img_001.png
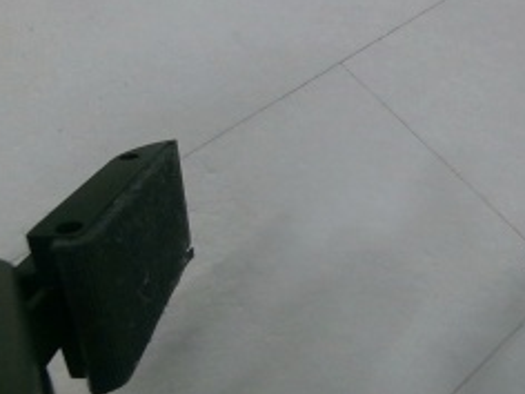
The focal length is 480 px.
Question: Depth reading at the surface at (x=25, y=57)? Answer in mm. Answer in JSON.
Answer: {"result_mm": 163}

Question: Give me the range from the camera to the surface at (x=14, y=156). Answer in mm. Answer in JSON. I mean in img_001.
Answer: {"result_mm": 145}

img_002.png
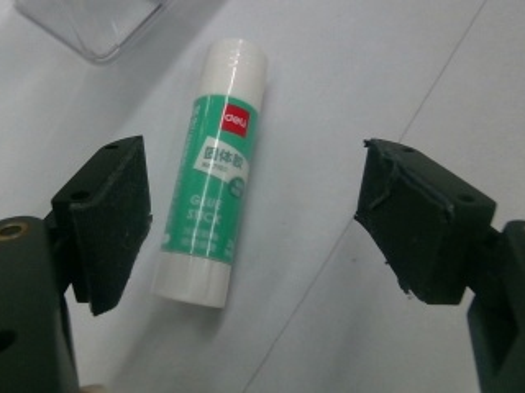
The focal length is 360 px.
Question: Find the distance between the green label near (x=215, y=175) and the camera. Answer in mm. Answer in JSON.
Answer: {"result_mm": 117}

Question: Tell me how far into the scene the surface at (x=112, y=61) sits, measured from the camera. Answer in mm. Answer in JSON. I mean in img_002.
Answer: {"result_mm": 153}

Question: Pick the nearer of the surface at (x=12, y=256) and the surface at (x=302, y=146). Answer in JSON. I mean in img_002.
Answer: {"result": "surface at (x=12, y=256)"}

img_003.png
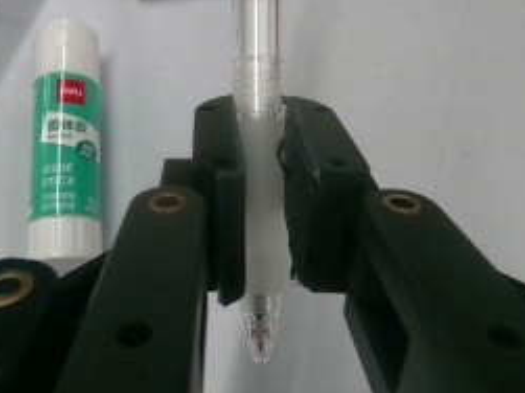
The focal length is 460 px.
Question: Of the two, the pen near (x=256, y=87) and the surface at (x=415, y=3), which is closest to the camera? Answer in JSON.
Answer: {"result": "pen near (x=256, y=87)"}

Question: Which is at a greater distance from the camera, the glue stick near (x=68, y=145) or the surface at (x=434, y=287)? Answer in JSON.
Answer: {"result": "glue stick near (x=68, y=145)"}

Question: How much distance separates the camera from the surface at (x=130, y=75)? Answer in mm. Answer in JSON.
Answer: {"result_mm": 195}

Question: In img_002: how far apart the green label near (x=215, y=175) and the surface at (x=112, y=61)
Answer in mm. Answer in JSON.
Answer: {"result_mm": 82}

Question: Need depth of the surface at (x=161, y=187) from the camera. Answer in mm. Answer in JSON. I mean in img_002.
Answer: {"result_mm": 140}

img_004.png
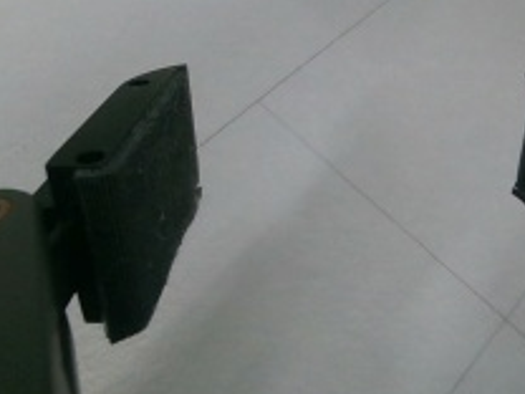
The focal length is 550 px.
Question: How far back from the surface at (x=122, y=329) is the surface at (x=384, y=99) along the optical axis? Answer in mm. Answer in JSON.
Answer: {"result_mm": 75}

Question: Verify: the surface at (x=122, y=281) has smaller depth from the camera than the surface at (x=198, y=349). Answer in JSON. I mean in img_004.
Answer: {"result": true}

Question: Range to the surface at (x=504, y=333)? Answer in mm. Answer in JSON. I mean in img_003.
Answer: {"result_mm": 59}

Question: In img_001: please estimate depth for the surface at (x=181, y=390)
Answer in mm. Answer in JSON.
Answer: {"result_mm": 112}

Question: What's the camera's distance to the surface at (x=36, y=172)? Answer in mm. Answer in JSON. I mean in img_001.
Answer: {"result_mm": 143}

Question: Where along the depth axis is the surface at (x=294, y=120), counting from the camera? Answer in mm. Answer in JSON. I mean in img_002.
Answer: {"result_mm": 153}

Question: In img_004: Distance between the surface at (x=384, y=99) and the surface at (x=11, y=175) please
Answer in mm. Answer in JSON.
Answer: {"result_mm": 109}

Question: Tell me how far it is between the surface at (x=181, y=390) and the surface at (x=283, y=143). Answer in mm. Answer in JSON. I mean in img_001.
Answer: {"result_mm": 71}

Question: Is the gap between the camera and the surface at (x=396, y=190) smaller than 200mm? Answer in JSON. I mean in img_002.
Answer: {"result": true}

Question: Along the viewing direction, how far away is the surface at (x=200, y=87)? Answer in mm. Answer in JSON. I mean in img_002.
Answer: {"result_mm": 130}

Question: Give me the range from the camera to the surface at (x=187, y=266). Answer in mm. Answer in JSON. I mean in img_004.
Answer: {"result_mm": 146}

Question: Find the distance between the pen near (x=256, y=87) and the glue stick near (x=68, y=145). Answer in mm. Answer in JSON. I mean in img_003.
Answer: {"result_mm": 91}

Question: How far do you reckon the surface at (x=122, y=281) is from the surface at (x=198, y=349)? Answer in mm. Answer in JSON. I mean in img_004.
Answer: {"result_mm": 56}

